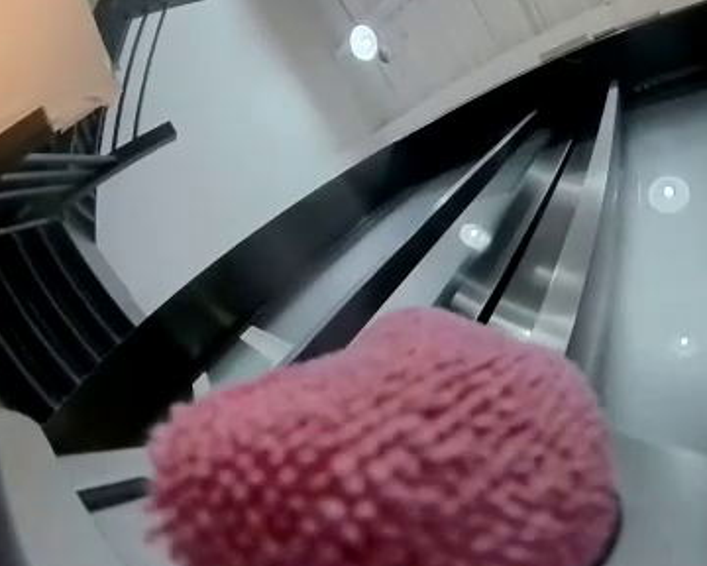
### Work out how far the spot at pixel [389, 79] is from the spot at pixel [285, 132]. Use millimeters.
2047 mm

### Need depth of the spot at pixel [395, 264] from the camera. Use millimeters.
377 mm

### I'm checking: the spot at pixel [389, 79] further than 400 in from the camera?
no

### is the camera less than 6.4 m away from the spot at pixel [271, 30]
yes

